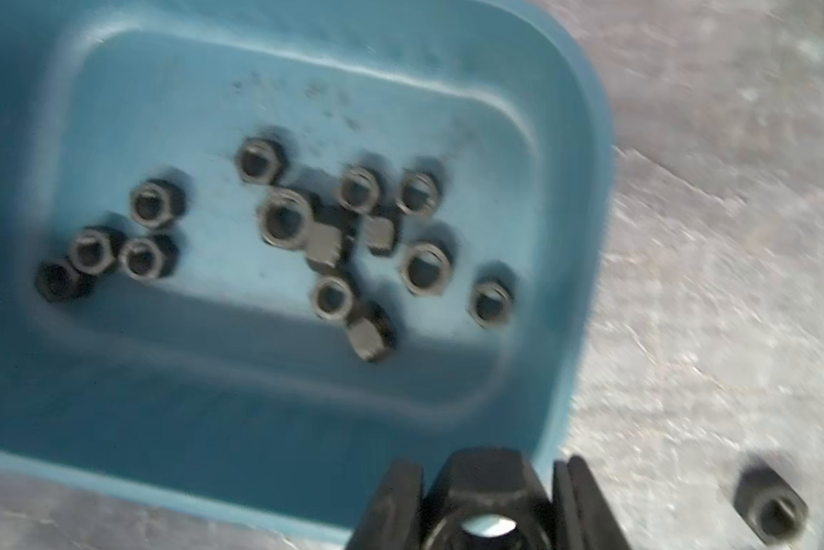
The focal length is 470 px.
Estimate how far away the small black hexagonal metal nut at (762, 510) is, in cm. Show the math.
Physical size ≈ 2.3 cm
Opposite edges: (747, 524), (791, 487)
Apparent size = √((791 - 747)² + (524 - 487)²) = 57 px
Depth = focal length × physical size / apparent size = 470 × 2.3 / 57 = 19.0 cm
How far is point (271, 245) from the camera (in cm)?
19.4
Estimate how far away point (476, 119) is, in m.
0.204
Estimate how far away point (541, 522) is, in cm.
8.1
